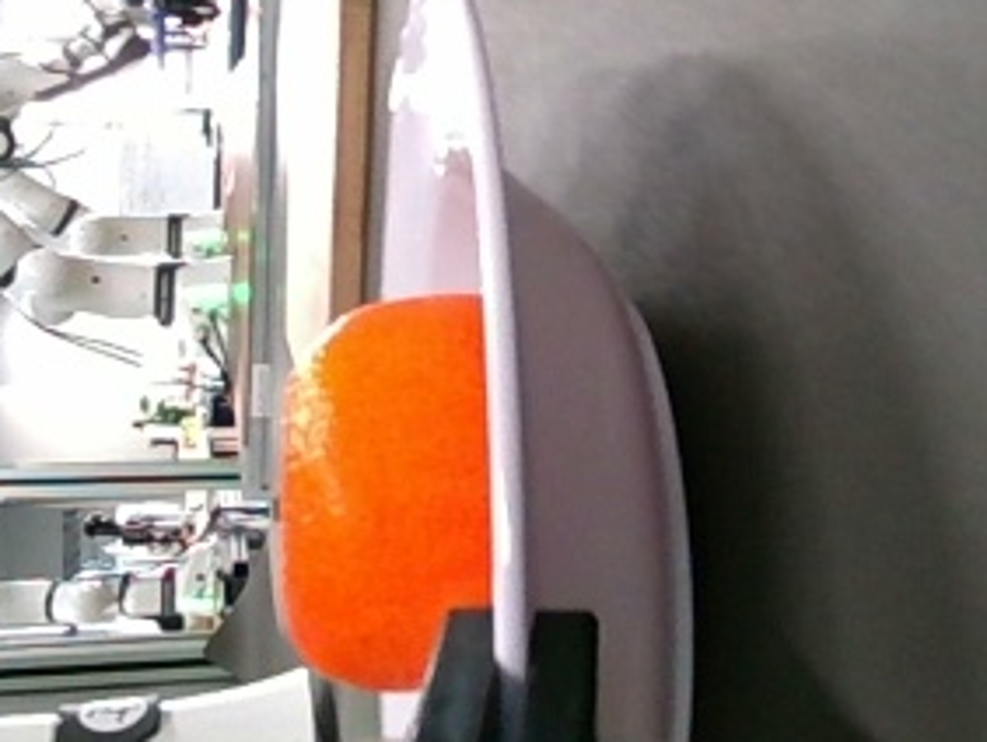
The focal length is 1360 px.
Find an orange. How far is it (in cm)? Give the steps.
Position in the image: (386, 523)
Edges: (383, 302), (383, 687)
Span in pixels = 687 - 302 = 385 px
Physical span ≈ 5.9 cm
Depth = focal length × physical span / span in pixels = 1360 × 5.9 / 385 = 20.8 cm
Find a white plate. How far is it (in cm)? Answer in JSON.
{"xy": [589, 505], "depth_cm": 16.9}
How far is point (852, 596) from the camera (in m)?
0.167
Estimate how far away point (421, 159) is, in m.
0.300
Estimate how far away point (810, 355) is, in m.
0.180
